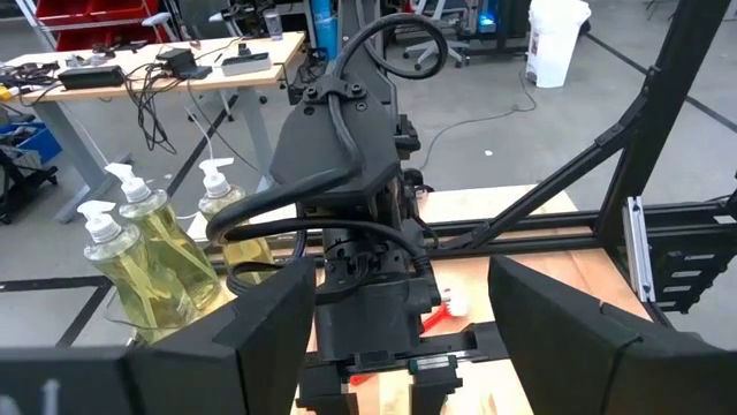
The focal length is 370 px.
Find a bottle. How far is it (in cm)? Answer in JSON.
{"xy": [146, 209], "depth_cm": 47.9}
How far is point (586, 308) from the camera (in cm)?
7.2
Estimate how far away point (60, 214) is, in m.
2.241
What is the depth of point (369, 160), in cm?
17.7
